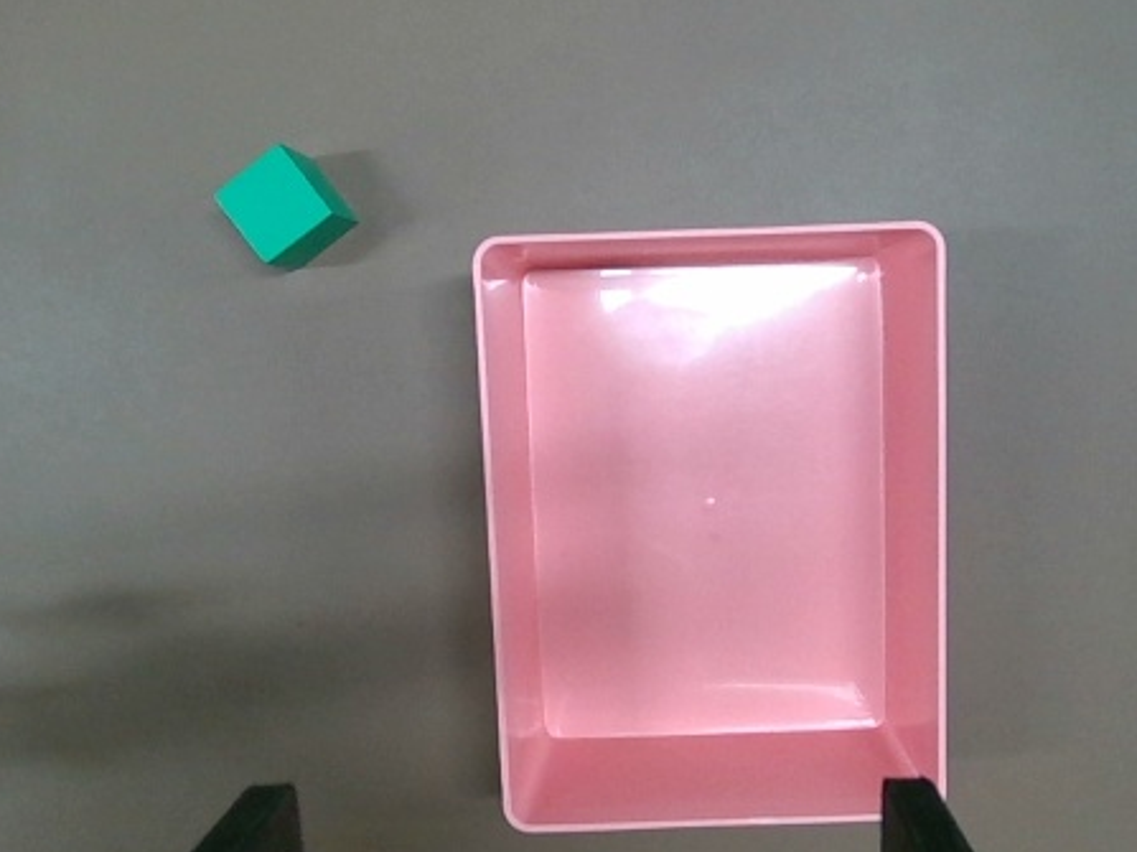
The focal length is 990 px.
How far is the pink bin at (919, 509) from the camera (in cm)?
53.5
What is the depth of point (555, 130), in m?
0.589
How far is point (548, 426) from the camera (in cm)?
60.9
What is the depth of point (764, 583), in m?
0.618
